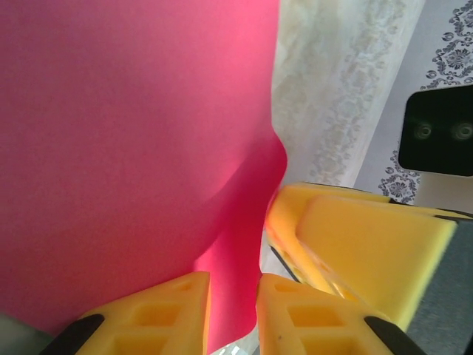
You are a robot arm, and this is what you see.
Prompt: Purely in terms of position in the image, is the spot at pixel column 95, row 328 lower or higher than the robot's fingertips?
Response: lower

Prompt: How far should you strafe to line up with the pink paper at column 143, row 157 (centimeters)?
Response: left by 2.0 cm

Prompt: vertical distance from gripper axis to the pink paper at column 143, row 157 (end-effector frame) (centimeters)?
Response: up by 4.8 cm

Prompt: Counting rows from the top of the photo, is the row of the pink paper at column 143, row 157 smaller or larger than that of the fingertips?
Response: smaller

